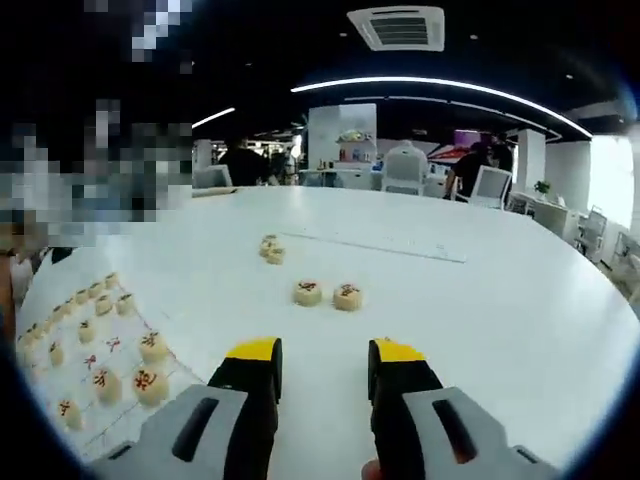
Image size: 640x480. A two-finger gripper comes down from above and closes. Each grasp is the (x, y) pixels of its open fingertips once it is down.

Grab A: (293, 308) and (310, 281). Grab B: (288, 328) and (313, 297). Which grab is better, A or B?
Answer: A

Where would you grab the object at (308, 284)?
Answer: [[295, 319], [317, 275]]

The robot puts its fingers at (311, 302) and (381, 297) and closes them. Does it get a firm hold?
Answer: No

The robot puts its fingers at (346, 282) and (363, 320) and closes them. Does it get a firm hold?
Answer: Yes

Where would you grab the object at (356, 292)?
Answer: [[334, 323], [357, 282]]

